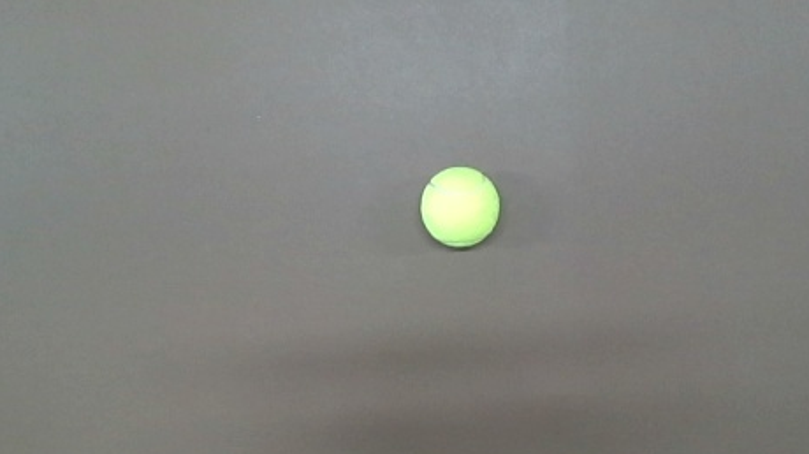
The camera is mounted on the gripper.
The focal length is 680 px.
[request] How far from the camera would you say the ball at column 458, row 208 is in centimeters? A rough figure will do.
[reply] 56 centimetres
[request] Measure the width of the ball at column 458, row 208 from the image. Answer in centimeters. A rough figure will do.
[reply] 7 centimetres
